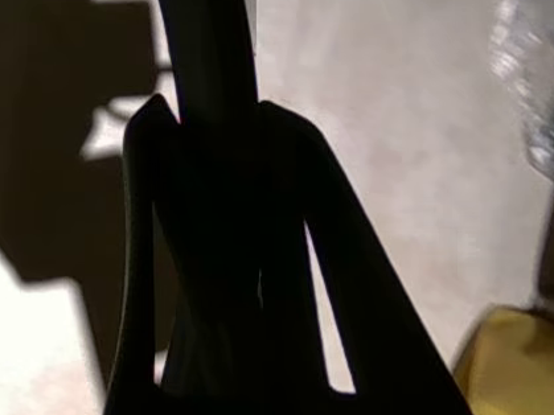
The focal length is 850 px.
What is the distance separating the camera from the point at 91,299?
55.3 cm

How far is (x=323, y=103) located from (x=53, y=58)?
0.602 ft

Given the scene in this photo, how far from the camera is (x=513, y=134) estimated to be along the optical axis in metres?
0.633

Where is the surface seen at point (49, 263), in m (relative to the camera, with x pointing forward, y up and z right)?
(0.539, -0.036, -0.148)

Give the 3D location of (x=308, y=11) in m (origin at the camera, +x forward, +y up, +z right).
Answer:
(0.561, 0.130, 0.019)

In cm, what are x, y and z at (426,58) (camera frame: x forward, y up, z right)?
(59.7, 10.3, 10.0)

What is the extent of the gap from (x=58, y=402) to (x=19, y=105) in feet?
0.657

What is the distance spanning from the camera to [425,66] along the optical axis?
1.963 ft

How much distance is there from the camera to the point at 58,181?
20.84 inches

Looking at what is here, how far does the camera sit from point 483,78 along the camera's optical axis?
0.615 metres

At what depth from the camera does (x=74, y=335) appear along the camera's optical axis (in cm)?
55.5

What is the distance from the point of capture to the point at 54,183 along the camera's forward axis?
0.529 meters

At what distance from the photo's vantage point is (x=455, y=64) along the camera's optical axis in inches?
23.84

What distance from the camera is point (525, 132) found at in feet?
2.080
